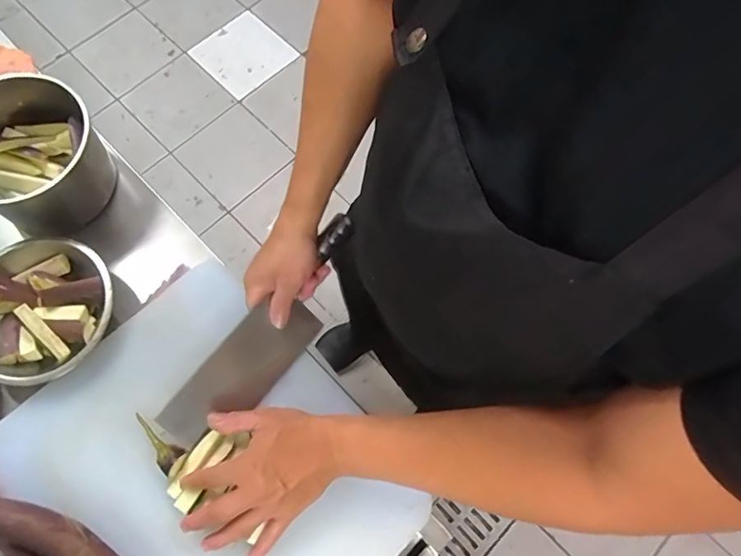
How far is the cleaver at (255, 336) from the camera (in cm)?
57.4
